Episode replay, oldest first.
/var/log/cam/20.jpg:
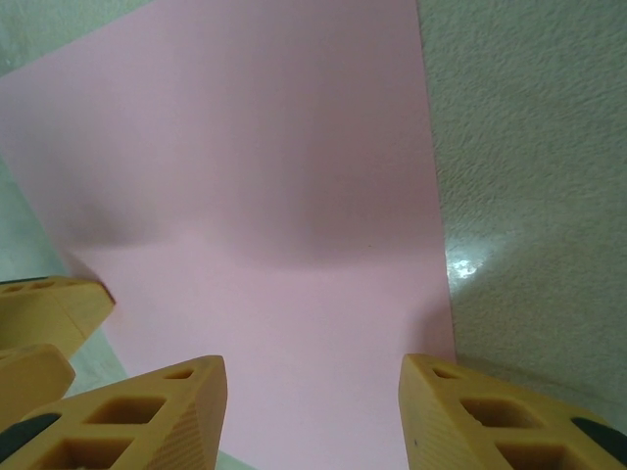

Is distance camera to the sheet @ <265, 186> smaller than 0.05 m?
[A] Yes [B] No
B
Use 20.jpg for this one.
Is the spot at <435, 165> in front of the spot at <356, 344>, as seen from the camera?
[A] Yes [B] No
A
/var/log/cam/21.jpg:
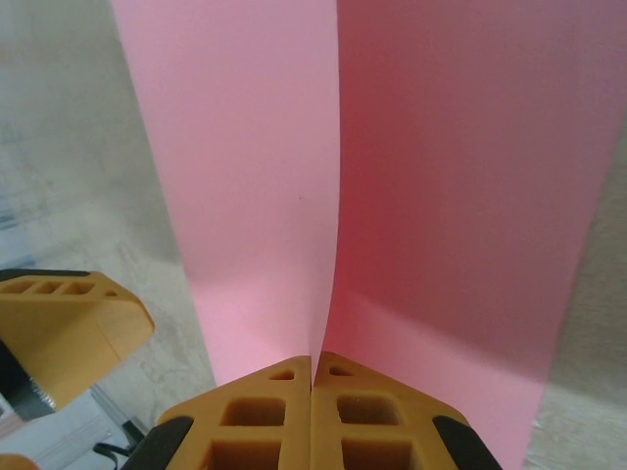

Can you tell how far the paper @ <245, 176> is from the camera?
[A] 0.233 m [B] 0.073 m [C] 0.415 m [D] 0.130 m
D
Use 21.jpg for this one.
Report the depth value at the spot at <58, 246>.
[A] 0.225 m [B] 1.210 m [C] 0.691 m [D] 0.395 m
D
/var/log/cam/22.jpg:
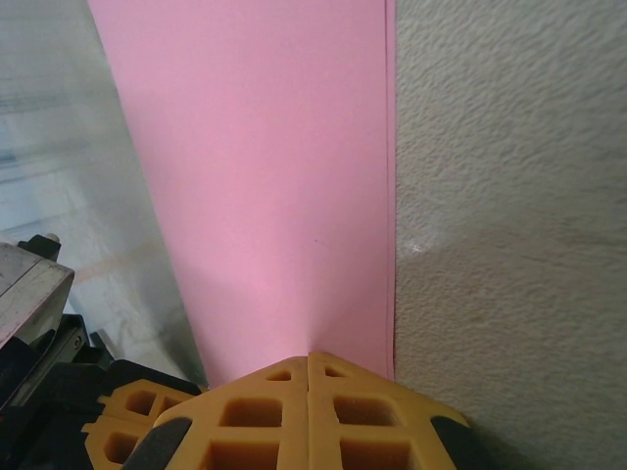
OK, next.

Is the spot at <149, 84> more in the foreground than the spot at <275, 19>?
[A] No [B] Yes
A
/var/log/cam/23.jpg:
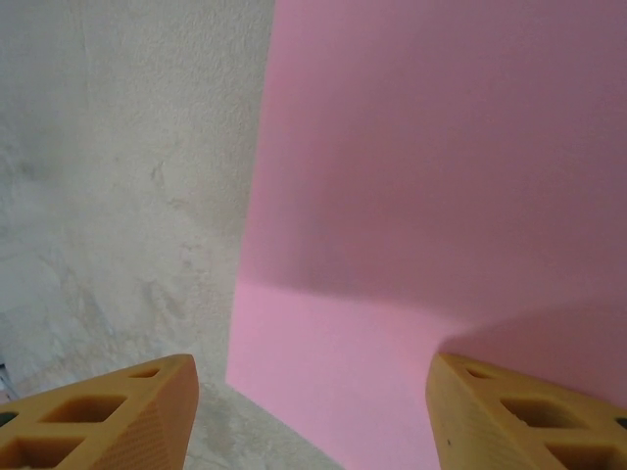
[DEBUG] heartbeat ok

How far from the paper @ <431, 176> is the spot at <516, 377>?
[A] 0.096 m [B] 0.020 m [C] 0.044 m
C
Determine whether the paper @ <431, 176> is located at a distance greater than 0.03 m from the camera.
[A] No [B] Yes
B
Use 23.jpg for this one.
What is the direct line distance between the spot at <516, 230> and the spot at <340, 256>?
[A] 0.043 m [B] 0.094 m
A
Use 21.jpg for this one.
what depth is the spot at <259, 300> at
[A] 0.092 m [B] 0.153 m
B
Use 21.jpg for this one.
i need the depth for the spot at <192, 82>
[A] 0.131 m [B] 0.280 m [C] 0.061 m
A
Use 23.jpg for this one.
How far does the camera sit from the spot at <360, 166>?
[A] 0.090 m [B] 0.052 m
A
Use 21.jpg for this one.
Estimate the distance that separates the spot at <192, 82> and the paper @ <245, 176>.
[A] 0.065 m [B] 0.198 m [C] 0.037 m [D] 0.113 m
C
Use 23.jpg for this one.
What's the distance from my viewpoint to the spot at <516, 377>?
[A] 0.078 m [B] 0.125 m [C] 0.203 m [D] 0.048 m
A
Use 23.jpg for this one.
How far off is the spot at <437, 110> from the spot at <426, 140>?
0.006 m.
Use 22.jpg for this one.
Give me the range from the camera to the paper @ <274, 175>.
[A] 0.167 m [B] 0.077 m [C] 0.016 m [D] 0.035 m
B
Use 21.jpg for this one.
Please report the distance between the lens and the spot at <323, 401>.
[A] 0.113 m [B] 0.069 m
B
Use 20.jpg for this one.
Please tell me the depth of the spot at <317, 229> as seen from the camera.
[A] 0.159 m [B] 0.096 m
B
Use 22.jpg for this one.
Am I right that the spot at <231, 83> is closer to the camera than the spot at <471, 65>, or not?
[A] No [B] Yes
A
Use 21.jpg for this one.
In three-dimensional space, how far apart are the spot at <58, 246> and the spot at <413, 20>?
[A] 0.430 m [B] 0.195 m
A
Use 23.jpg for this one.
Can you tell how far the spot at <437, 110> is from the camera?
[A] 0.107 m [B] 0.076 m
B
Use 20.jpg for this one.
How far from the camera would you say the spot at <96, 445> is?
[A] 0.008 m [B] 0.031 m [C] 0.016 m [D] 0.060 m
D
